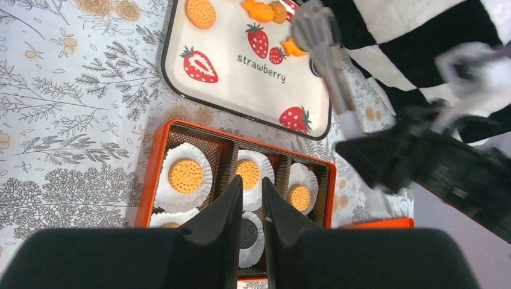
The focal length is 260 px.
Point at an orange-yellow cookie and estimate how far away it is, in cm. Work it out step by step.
Position in the image: (185, 174)
Edges: (185, 159), (185, 193)
Size in the image = 193 − 159 = 34 px
Physical size ≈ 4.8 cm
Depth = focal length × physical size ÷ size in the image = 260 × 4.8 ÷ 34 = 36.7 cm
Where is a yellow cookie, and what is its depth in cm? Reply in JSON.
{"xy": [201, 13], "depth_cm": 40.2}
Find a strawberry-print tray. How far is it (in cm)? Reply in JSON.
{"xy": [228, 68], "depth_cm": 43.0}
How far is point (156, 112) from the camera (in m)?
0.363
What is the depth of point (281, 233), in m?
0.070
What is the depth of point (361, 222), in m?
0.614
